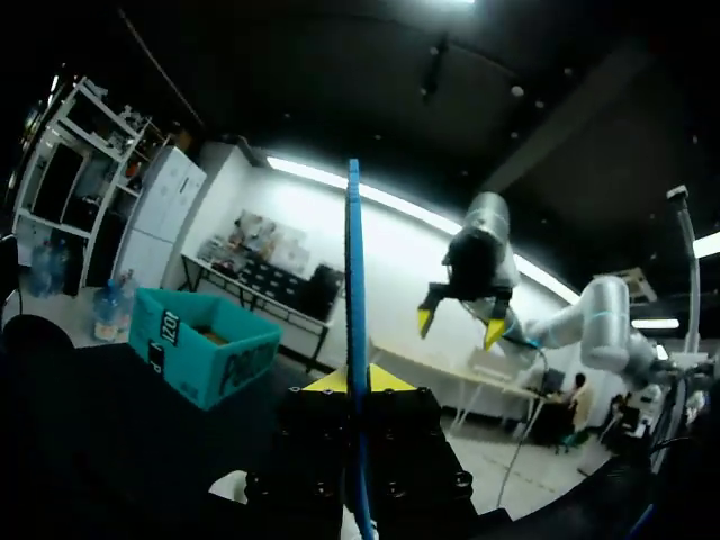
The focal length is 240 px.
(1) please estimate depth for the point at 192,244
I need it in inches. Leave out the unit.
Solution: 113.9
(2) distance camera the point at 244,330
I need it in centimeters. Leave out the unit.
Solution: 74.7
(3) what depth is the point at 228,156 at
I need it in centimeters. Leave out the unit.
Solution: 283.0
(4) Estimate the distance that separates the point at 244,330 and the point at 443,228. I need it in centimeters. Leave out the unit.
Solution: 290.4
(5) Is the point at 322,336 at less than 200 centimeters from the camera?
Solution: No
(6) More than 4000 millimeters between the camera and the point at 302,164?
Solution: No
